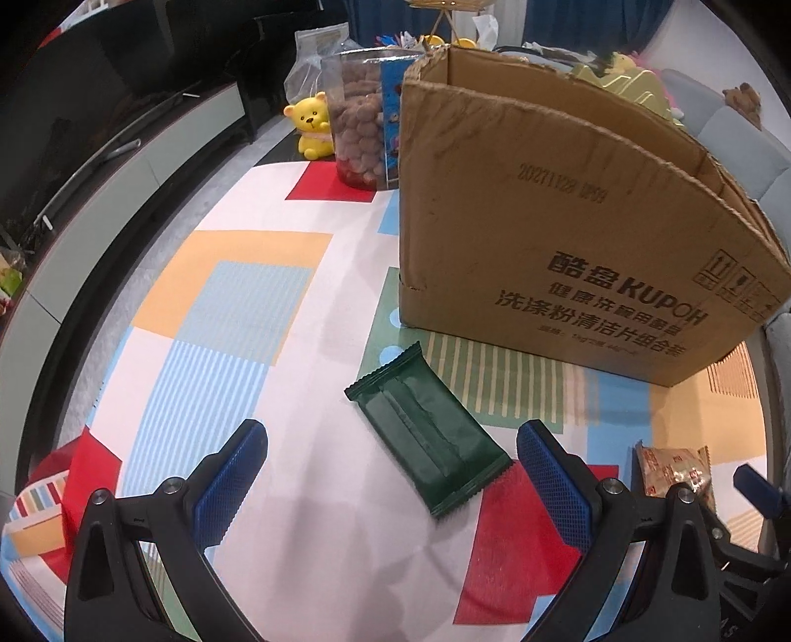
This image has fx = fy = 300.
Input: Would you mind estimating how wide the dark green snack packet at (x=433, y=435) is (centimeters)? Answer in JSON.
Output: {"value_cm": 4.8}
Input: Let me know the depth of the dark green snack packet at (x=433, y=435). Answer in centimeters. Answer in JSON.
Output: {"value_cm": 15.9}
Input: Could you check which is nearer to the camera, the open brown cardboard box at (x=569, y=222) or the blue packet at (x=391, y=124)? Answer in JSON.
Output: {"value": "open brown cardboard box"}
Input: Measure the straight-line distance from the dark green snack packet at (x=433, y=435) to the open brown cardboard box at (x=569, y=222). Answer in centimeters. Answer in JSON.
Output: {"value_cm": 12.4}
